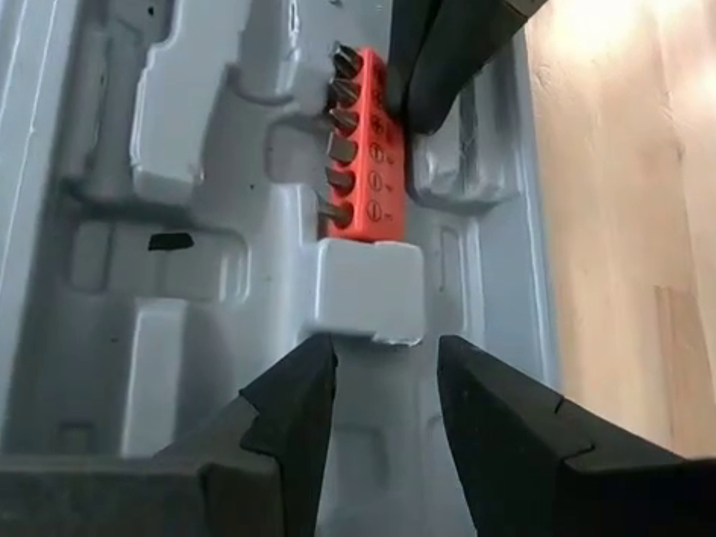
<question>In the gripper's camera frame: up or down to point at the raised grey block?
Options: down | up</question>
<answer>up</answer>
<question>Check whether the red bit holder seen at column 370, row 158 sits less than 12 centimetres away from the jaw tips.
Options: No | Yes</question>
<answer>Yes</answer>
<question>Report the depth value at the raised grey block.
Options: 5.7 centimetres | 2.9 centimetres | 1.4 centimetres | 11.3 centimetres</question>
<answer>11.3 centimetres</answer>
